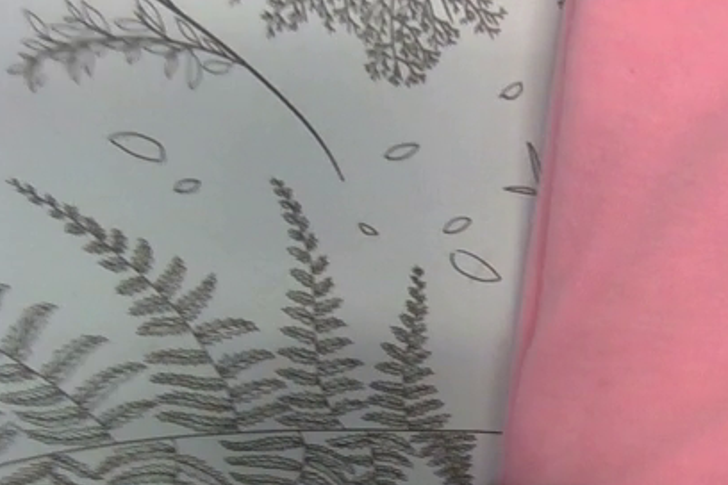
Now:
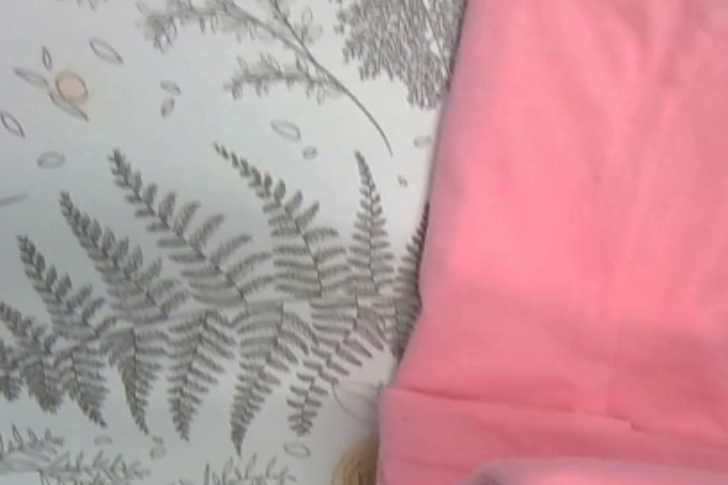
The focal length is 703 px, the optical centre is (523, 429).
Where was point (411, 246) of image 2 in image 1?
[392, 345]
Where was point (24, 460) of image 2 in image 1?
out of view
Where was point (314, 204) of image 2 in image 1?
[208, 278]
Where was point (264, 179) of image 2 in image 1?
[113, 238]
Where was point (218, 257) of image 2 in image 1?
[56, 372]
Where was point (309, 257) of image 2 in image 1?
[210, 368]
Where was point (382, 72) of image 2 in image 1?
[311, 16]
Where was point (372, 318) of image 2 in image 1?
[330, 463]
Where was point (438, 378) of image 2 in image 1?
out of view
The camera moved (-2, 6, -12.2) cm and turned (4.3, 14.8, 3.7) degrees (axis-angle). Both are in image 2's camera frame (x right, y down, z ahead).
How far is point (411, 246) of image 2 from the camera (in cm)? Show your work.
In image 1: (392, 345)
Lens distortion: small
With the camera's turn undone = (392, 345) rotated by (-4.3, -14.8, -3.7) degrees = (187, 409)
Parallax in x = 187 − 411 = -224 px
Pixels from centre = 187 − 523 = -336 px
Depth = (focal length × move right − pixels from centre × move ahead) / parallax = (703 × (-2) − (-336) × (-12.2)) / (-224) = (-1406 − 4099.2) / (-224) = -5505.2 / (-224) = 24.6 cm
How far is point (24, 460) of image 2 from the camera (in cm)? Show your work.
In image 1: out of view, so can't triangulate
Depth ≈ 22.6 cm
